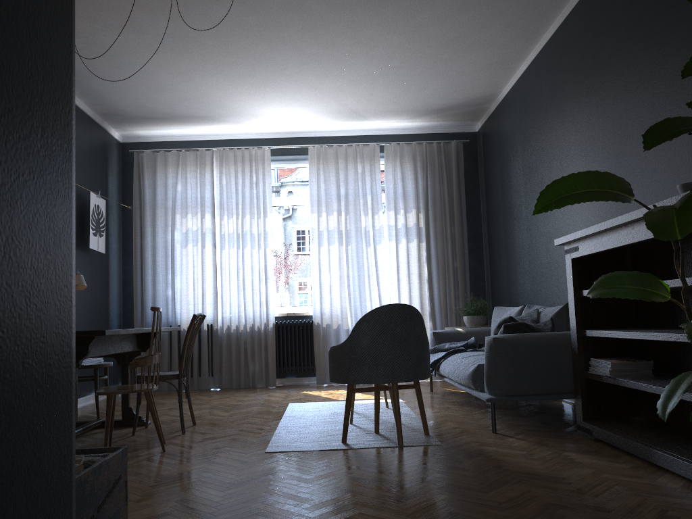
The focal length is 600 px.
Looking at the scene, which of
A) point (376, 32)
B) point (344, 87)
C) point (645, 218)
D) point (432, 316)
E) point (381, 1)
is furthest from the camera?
point (432, 316)

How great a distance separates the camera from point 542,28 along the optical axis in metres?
4.81

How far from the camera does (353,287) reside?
6879mm

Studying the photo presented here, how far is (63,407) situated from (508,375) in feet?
9.15

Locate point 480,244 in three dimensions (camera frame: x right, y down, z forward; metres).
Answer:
(1.61, -0.30, 7.17)

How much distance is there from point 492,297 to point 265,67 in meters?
3.54

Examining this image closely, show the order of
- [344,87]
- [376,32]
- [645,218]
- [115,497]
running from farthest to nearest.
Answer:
[344,87], [376,32], [115,497], [645,218]

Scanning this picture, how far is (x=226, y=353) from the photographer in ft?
22.3

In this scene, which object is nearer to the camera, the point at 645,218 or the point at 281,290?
the point at 645,218

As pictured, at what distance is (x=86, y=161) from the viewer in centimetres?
614

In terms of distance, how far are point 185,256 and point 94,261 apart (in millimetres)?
1016

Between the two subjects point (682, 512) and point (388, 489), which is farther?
point (388, 489)

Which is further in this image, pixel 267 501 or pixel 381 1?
pixel 381 1

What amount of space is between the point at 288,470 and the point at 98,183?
461cm

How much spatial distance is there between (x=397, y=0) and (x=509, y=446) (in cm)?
312

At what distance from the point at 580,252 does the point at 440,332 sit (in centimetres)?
246

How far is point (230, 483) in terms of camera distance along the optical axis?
9.02 ft

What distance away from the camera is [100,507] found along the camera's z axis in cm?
180

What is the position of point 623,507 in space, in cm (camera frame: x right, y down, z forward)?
(102, 88, 220)

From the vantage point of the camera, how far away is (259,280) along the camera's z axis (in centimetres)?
687

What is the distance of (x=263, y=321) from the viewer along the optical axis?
22.5 ft

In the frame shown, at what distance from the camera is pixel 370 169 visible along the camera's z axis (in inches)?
275

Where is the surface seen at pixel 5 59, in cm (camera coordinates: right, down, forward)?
(-69, -42, 121)
